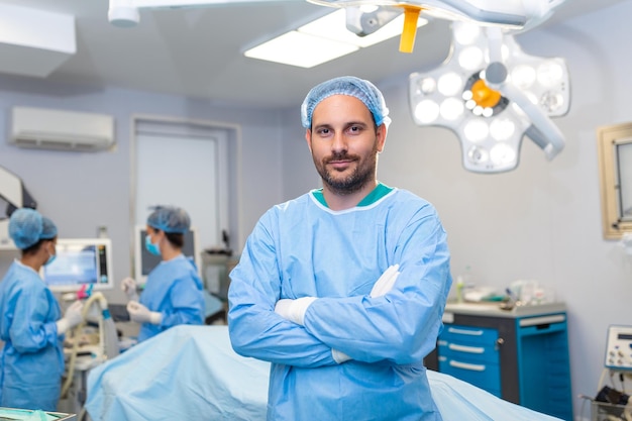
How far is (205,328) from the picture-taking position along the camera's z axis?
2.63 metres

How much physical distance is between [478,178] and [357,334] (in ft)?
10.1

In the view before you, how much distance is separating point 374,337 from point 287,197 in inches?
181

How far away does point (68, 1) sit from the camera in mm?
3188

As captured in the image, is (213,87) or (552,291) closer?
(552,291)

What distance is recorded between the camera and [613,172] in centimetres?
336

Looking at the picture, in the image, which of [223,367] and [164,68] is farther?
[164,68]

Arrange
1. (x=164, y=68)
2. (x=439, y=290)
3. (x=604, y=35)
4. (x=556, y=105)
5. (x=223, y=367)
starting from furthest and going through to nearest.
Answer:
(x=164, y=68) > (x=604, y=35) > (x=556, y=105) > (x=223, y=367) > (x=439, y=290)

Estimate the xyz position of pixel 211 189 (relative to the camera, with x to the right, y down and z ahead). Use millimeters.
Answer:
(-919, -187, 5512)

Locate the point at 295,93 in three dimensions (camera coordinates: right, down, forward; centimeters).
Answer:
(-17, -97, 519)

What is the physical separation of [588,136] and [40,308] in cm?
298

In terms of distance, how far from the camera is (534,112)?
8.39ft

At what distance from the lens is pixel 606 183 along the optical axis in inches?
134

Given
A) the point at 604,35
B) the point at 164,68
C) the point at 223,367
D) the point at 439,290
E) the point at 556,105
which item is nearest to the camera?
the point at 439,290

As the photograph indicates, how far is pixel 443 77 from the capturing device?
2828mm

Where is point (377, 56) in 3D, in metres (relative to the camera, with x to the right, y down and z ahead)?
(0.41, -1.03, 4.18)

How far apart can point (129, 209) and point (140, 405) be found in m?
2.74

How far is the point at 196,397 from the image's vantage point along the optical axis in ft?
7.59

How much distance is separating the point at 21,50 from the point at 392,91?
2.54 metres

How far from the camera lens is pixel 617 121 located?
3.38 m

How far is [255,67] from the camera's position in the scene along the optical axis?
4.46 meters

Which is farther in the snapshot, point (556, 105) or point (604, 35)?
point (604, 35)

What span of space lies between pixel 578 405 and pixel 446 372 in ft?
2.47
